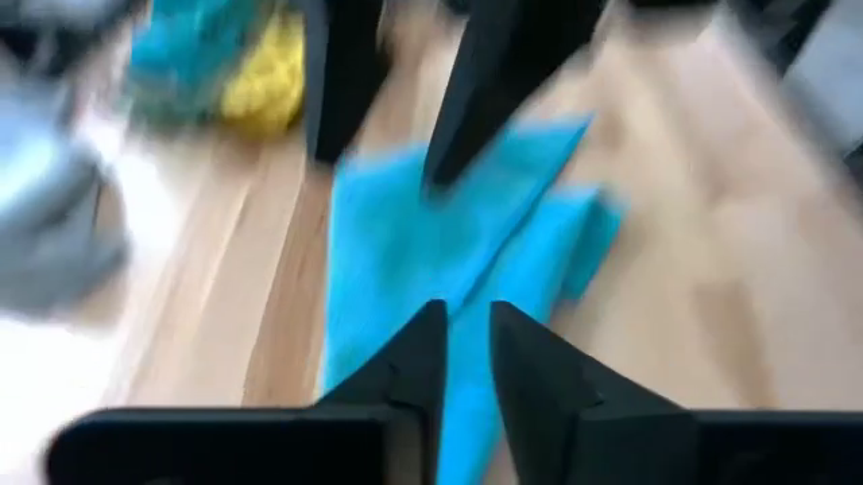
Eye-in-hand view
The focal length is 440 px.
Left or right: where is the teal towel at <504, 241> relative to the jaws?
Right
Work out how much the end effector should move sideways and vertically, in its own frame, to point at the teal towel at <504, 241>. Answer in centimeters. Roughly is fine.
4 cm to the right / 4 cm down
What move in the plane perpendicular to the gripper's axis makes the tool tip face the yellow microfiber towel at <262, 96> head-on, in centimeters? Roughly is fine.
17 cm to the left / 5 cm up
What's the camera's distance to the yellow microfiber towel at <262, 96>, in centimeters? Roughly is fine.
40 cm
